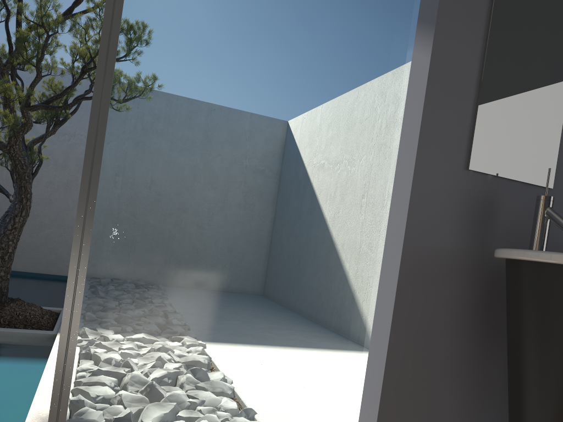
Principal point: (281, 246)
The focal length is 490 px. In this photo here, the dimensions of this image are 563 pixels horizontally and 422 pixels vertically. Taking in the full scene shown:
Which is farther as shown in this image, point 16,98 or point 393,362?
point 16,98

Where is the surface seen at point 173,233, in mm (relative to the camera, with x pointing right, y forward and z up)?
(-294, 1322, 34)

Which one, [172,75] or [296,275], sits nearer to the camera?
[172,75]

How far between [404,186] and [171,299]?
764 mm

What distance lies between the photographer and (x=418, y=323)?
1480 millimetres

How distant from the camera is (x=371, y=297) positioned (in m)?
1.55

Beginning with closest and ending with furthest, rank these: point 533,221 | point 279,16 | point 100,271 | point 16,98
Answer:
1. point 100,271
2. point 279,16
3. point 533,221
4. point 16,98

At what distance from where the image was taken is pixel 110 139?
1251 millimetres

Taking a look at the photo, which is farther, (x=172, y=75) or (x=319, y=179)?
(x=319, y=179)

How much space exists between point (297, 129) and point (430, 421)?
0.99m

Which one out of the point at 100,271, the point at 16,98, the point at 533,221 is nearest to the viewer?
the point at 100,271

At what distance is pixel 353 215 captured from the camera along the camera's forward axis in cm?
151

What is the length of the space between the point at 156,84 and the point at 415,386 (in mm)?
1151

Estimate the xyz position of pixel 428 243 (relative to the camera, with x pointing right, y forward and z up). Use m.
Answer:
(0.44, 1.47, 0.01)

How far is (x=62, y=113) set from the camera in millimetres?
4168

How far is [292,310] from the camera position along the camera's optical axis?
1.46 metres

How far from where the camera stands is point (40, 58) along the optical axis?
2.96 meters

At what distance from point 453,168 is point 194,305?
2.88 ft

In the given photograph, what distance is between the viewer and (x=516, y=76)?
1.53 meters

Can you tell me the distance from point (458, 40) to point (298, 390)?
1.17 metres

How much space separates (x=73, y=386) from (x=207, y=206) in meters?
0.59

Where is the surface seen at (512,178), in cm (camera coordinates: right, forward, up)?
(74, 156, 22)

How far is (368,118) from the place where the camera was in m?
1.51
